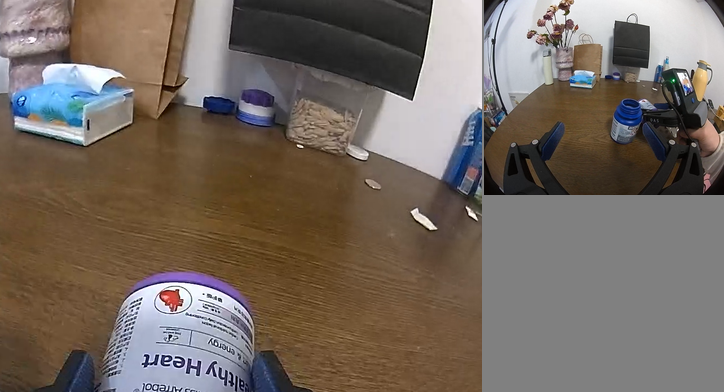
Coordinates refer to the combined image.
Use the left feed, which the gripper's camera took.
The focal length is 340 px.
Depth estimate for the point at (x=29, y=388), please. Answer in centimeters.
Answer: 12.3 cm
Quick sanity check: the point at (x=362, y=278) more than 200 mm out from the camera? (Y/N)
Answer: Y
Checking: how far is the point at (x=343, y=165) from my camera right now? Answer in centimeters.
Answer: 47.8 cm
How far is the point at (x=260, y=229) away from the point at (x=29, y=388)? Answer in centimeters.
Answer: 21.3 cm
